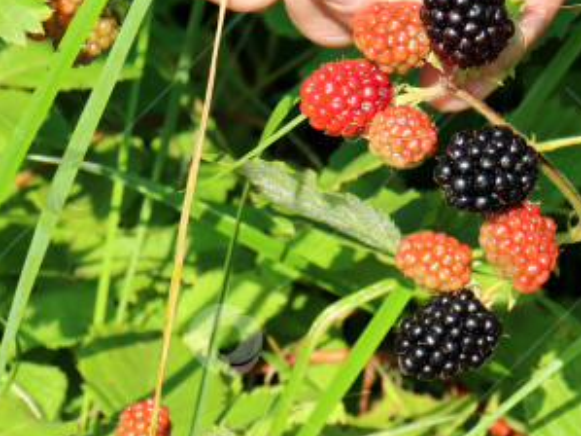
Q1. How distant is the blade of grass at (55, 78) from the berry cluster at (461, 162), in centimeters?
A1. 7.1 cm

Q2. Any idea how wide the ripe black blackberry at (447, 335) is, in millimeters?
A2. 19 mm

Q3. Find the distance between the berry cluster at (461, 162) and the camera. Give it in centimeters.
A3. 30.0 cm

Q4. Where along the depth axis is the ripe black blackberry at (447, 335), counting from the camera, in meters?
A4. 0.314 m

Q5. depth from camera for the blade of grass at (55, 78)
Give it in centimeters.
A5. 30.9 cm

